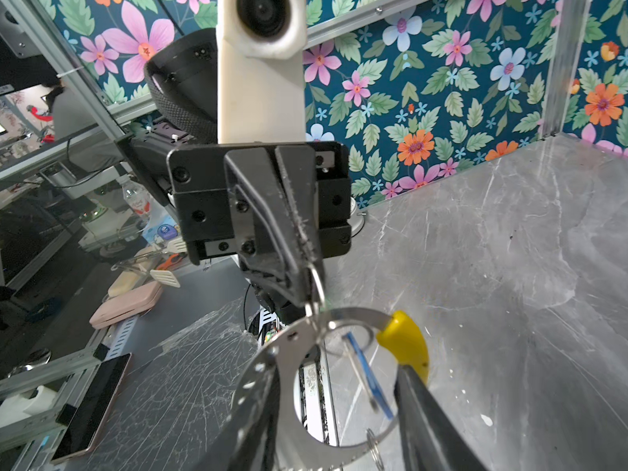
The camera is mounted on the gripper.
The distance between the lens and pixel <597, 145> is 57.4 centimetres.
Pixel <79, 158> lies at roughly 68.2 centimetres from the camera.
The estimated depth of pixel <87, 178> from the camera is 70.6 centimetres.
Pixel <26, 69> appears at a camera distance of 60.1 centimetres.
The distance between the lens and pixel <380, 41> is 55.9 centimetres.
